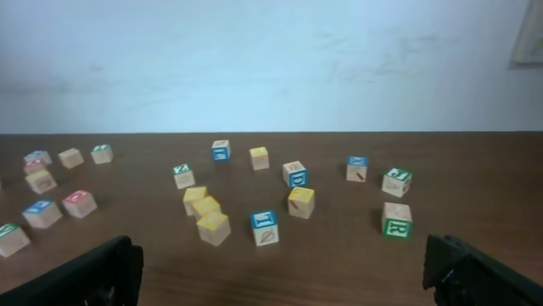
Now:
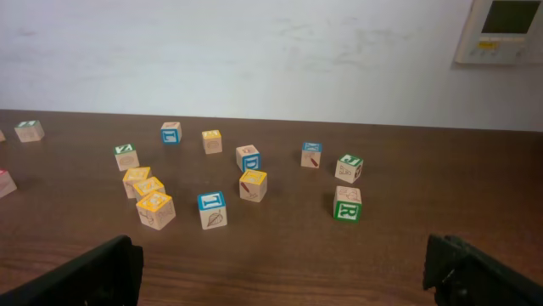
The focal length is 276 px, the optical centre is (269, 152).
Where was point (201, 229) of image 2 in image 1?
[255, 245]
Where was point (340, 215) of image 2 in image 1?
[390, 232]
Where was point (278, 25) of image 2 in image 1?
[318, 41]
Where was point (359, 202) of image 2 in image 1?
[409, 220]
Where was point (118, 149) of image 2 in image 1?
[176, 169]
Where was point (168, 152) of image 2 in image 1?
[219, 169]
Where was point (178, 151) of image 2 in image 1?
[228, 167]
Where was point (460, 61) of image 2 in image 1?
[521, 61]
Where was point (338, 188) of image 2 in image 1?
[387, 205]
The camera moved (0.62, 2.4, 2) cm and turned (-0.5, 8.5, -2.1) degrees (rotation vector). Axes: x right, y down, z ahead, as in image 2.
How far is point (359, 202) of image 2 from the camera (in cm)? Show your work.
Same point in image 1: (409, 220)
Lens distortion: small
Without the rotation = (409, 220) rotated by (0.5, -8.5, 2.1) degrees = (358, 218)
Disparity in y = 218 - 202 = 16 px
Pixels from centre = 218 - 152 = 66 px
Depth = (focal length * move down - pixels from centre * move ahead) / disparity = (276 * 2.4 - 66 * 2) / 16 = (662.4 - 132) / 16 = 530.4 / 16 = 33.1 cm
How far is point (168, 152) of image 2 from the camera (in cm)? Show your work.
Same point in image 1: (219, 169)
Lens distortion: small
Without the rotation = (219, 169) rotated by (0.5, -8.5, 2.1) degrees = (175, 165)
Disparity in y = 165 - 152 = 13 px
Pixels from centre = 165 - 152 = 13 px
Depth = (focal length * move down - pixels from centre * move ahead) / disparity = (276 * 2.4 - 13 * 2) / 13 = (662.4 - 26) / 13 = 636.4 / 13 = 49.0 cm
